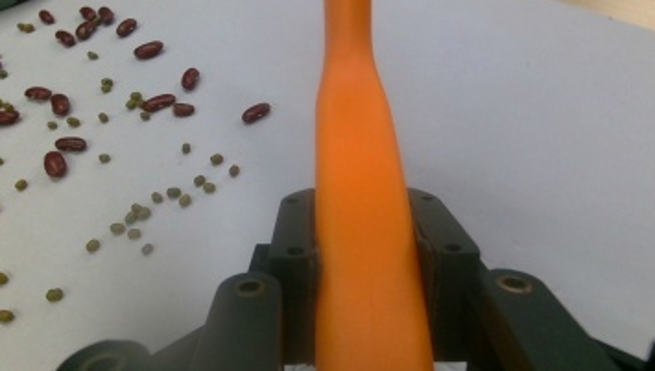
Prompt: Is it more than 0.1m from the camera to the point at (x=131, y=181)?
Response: yes

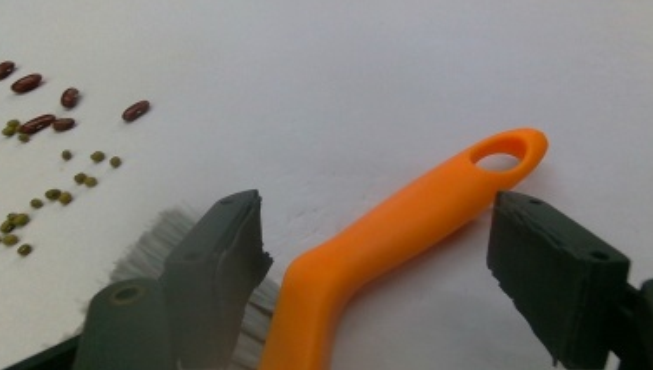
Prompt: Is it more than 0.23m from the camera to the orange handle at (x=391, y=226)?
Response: no

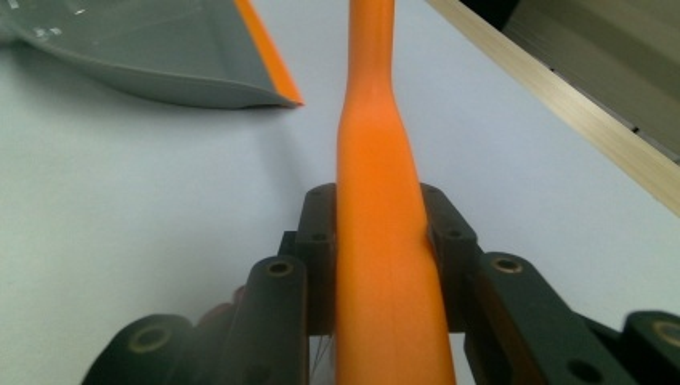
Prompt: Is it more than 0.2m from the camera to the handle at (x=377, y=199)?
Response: no

